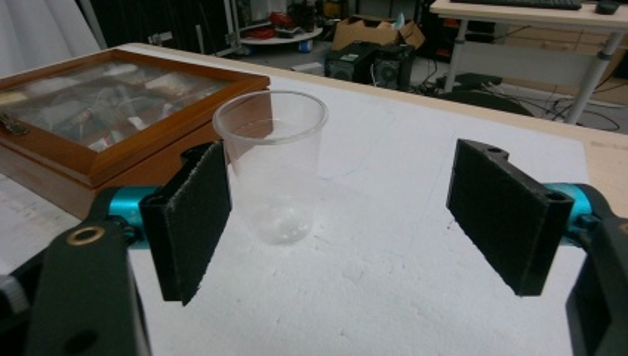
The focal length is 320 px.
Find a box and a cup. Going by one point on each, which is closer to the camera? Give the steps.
Box: pixel (368, 28), depth ≈ 242.1 cm
Cup: pixel (268, 122), depth ≈ 23.1 cm
Compare the depths: 23.1 < 242.1
Closer: cup
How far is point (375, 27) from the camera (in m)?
2.474
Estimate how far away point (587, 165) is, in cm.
32.2
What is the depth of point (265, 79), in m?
0.331
